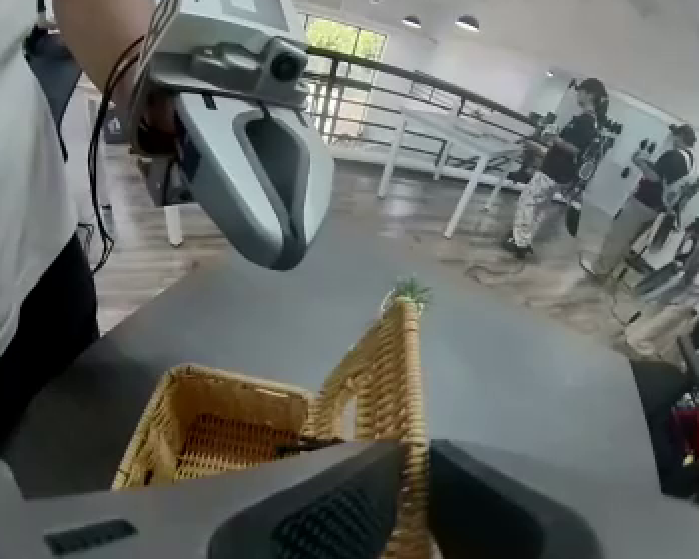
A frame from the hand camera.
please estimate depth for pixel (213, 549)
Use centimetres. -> The camera is 4.8 centimetres from pixel (213, 549).
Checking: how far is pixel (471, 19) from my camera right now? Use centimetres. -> 407.3 centimetres or so.
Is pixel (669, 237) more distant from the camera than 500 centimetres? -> No.
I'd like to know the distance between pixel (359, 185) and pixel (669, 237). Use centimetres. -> 412.2 centimetres
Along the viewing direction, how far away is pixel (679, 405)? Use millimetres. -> 720 millimetres or so.
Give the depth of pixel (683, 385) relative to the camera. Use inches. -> 22.5 inches or so.
